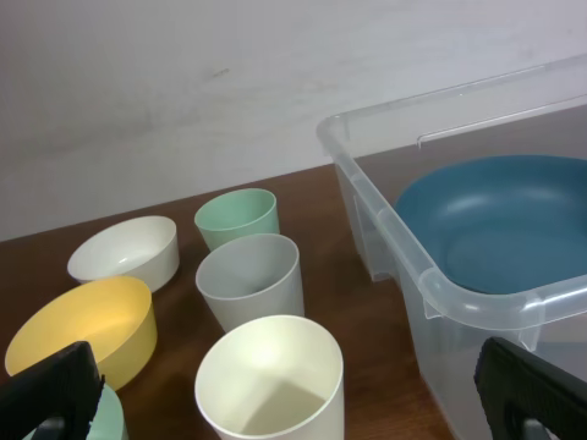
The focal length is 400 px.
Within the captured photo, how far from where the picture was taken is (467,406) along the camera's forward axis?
7.98 inches

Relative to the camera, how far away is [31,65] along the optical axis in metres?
0.52

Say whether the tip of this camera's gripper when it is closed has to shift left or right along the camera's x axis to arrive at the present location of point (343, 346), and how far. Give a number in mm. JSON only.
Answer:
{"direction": "right", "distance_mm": 40}

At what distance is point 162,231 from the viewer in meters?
0.47

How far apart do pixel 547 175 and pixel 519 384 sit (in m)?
0.35

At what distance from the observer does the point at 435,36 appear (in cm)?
55.6

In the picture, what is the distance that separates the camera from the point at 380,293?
1.162 ft

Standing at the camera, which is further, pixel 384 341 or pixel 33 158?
pixel 33 158

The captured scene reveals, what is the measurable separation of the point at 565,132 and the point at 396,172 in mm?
179

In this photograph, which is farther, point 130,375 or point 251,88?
point 251,88

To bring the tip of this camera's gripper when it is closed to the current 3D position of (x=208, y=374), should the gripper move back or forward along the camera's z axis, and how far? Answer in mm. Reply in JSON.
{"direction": "forward", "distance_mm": 118}

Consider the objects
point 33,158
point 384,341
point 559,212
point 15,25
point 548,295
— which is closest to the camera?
point 548,295

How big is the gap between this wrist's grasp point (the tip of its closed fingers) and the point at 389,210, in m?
0.13

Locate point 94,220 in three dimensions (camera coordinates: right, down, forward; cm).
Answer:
(-31.9, 0.1, 63.3)

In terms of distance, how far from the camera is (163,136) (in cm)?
58.6

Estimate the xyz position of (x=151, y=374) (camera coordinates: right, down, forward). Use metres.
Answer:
(-0.118, 0.129, 0.328)

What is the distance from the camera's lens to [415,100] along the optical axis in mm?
365

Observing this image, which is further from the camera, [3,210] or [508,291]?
[3,210]

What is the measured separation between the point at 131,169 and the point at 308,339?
47.7cm

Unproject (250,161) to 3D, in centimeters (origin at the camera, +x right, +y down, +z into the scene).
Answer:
(-6.8, -9.0, 61.8)

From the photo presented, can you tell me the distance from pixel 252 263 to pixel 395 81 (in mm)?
394

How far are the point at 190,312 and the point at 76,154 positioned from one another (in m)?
0.35

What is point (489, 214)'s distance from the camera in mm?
375

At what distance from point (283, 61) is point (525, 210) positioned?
364 mm

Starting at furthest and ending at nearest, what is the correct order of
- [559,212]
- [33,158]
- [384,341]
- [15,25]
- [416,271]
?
[33,158]
[15,25]
[559,212]
[384,341]
[416,271]

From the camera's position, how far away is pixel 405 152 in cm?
39.1

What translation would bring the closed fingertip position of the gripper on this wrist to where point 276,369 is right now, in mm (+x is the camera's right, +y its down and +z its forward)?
(-9, 60, 152)
